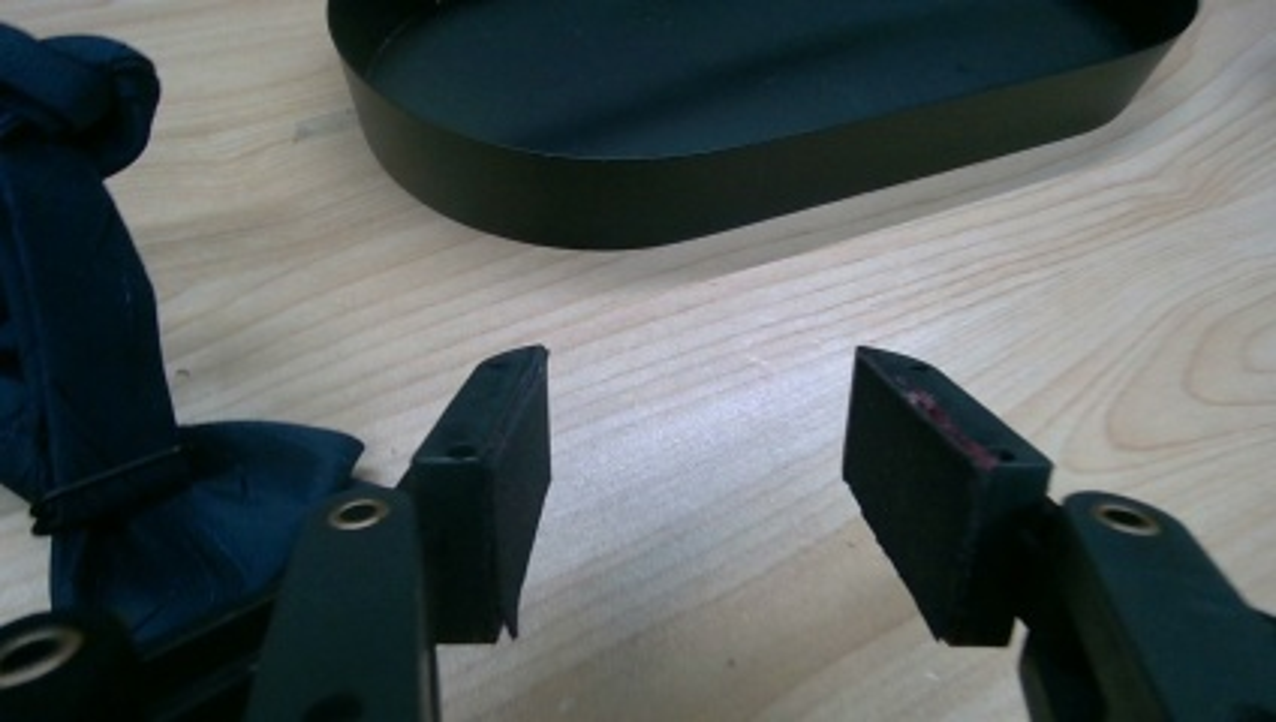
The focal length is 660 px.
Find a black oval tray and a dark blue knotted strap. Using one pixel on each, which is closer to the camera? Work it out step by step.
Black oval tray: at (597, 124), depth ≈ 20.5 cm
Dark blue knotted strap: at (170, 503), depth ≈ 11.5 cm
Compare the depths: 11.5 < 20.5
Closer: dark blue knotted strap
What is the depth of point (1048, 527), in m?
0.07
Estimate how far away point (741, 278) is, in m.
0.17
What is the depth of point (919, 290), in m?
0.18
